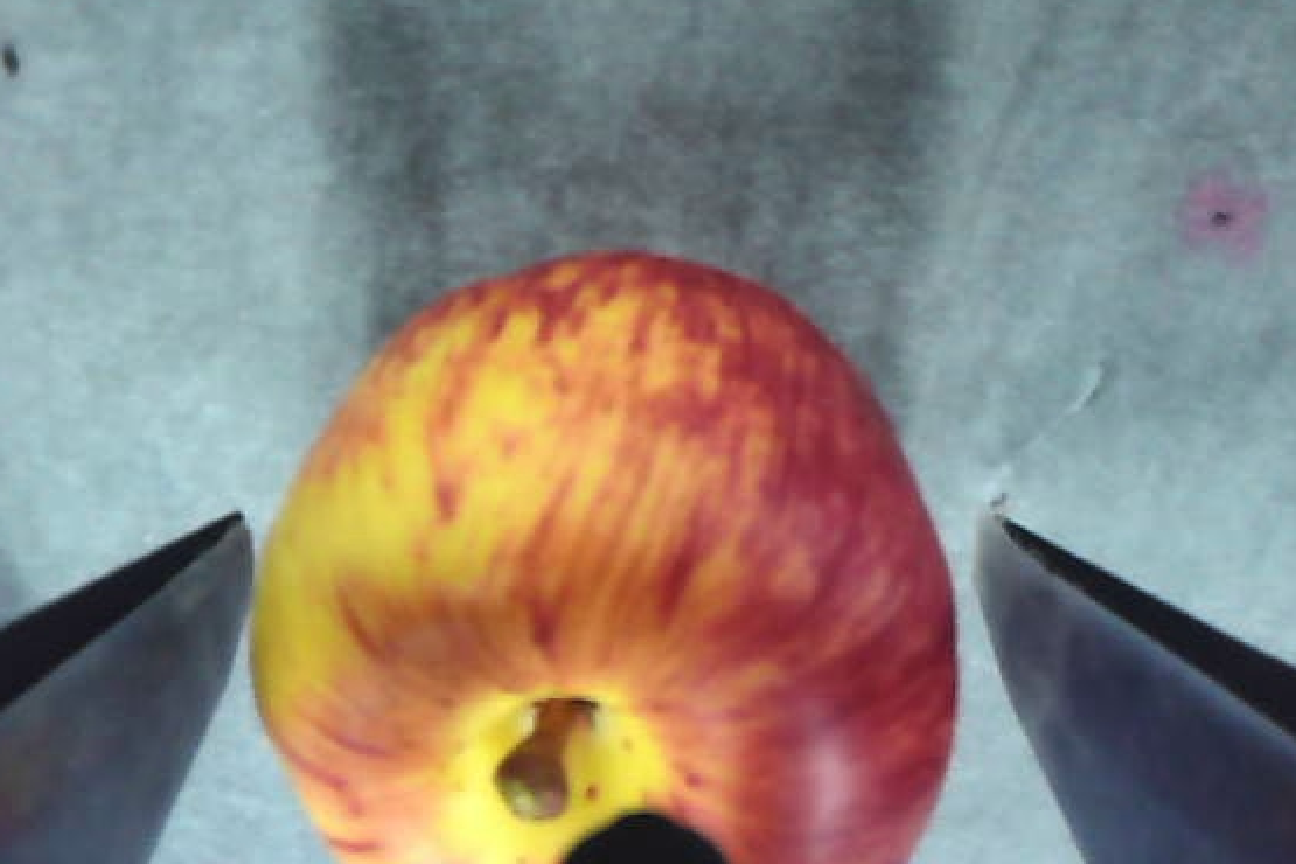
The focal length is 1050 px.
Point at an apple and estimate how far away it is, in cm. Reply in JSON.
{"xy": [601, 559], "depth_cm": 8.5}
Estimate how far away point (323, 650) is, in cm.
9.3
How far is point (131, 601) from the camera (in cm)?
10.3
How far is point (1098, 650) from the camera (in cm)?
10.7
